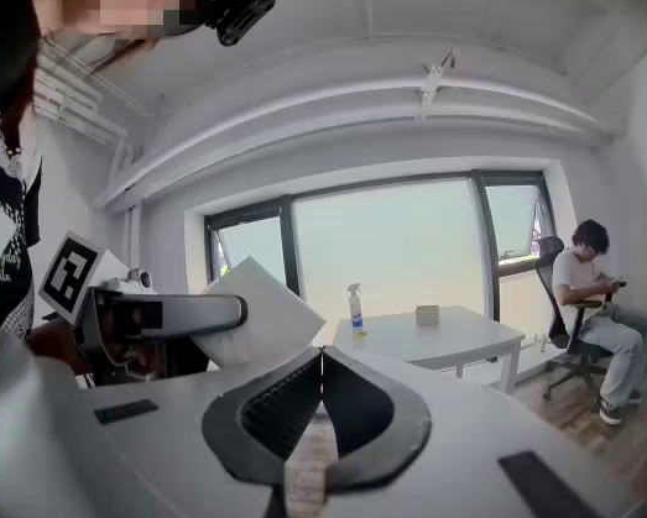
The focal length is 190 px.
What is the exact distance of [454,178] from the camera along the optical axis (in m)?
1.340

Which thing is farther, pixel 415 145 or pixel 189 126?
pixel 415 145

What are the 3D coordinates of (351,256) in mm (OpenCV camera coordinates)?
(234, -21, 1526)

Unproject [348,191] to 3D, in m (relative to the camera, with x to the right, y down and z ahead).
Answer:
(0.204, -0.565, 1.497)

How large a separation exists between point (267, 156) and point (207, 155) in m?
0.448

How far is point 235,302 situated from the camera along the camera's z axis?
0.464 ft

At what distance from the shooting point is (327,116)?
0.931m

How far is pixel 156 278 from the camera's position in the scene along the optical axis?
1.515m

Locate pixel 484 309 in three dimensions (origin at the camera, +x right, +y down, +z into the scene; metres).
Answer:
(1.393, 0.439, 1.300)

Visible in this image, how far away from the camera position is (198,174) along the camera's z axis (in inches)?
53.26

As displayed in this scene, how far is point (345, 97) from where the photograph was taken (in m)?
0.860

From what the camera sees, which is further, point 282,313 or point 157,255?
point 157,255

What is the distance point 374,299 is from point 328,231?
2.235 ft

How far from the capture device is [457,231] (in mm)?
1370

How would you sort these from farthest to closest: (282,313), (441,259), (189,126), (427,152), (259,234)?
(259,234)
(441,259)
(427,152)
(189,126)
(282,313)

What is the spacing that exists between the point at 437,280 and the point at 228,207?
194.2 cm

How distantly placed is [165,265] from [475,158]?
2790 mm

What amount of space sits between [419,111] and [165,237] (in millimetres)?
2307

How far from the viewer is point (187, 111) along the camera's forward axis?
82.9 centimetres

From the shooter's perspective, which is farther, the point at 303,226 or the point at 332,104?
the point at 303,226

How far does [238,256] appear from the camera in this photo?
1.738 m

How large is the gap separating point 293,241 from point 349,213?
52.1cm

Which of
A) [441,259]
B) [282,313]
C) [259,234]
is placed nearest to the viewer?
[282,313]
